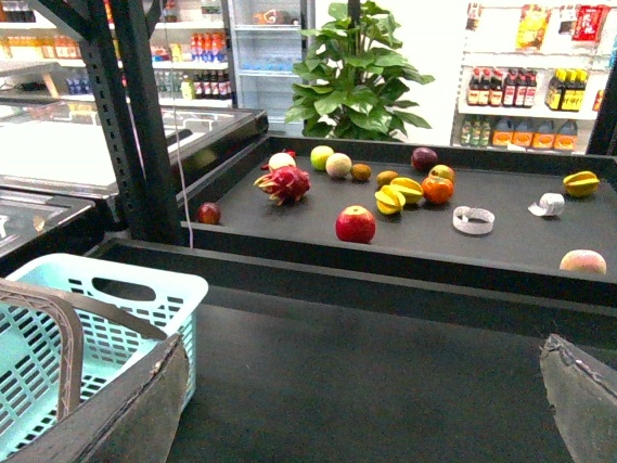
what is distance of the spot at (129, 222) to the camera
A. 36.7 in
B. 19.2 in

A

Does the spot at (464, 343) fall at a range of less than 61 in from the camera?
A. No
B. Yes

B

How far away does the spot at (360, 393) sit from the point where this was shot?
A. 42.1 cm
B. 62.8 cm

B

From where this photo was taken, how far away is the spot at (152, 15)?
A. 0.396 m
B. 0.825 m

B

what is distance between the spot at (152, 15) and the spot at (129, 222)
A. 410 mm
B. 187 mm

A

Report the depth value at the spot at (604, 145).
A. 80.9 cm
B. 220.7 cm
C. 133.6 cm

C

